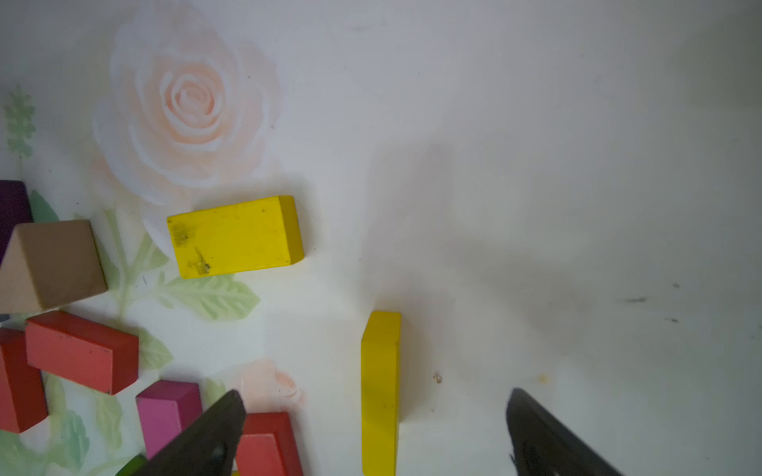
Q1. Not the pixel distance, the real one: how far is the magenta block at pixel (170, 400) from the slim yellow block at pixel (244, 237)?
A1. About 0.104 metres.

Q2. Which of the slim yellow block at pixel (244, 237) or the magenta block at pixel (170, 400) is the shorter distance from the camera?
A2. The slim yellow block.

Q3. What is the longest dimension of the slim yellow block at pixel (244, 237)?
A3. About 0.064 metres.

